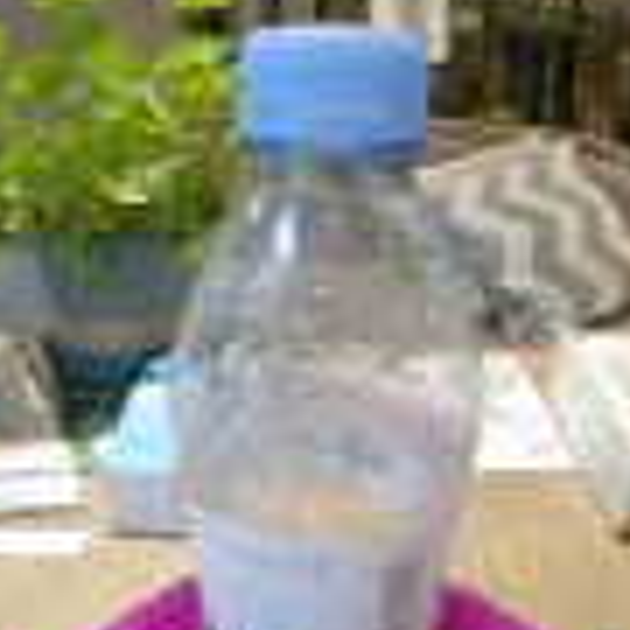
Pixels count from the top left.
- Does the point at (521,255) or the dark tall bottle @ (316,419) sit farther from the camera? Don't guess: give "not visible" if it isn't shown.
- not visible
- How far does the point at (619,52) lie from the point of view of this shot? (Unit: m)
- ~5.27m
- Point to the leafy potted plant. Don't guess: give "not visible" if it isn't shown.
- (80,136)
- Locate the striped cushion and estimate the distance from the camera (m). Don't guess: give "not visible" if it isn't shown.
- (584,227), 1.11m
